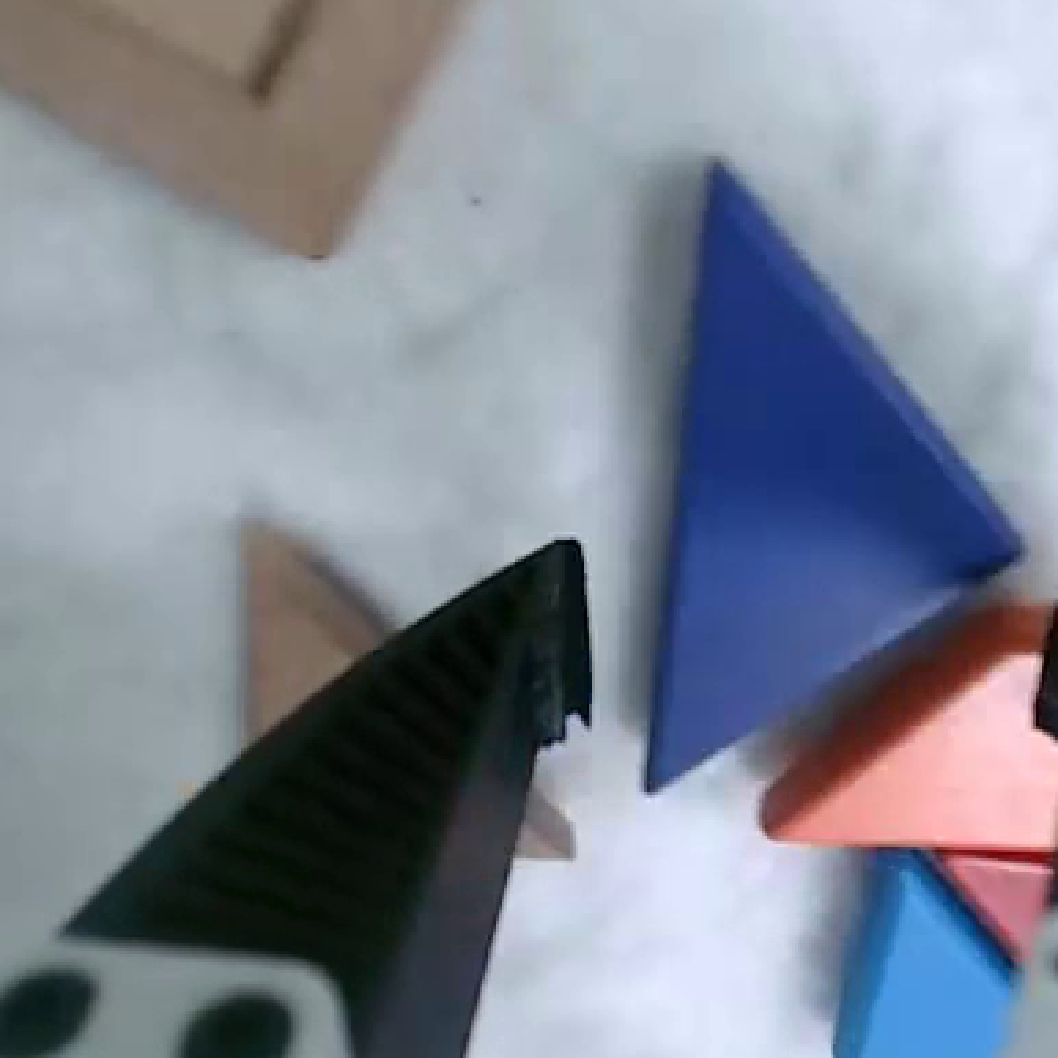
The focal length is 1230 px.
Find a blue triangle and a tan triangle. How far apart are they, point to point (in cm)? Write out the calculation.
Blue triangle: at (834, 524), depth ≈ 12.2 cm
Tan triangle: at (311, 623), depth ≈ 13.1 cm
Gap across the image ≈ 5.5 cm
Depth gap = 13.1 − 12.2 = 0.9 cm
Distance = √(gap across the image² + depth gap²) = √(5.5² + 0.9²) = 5.6 cm
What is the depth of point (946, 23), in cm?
11.2
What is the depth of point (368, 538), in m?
0.13
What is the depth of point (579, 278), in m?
0.12
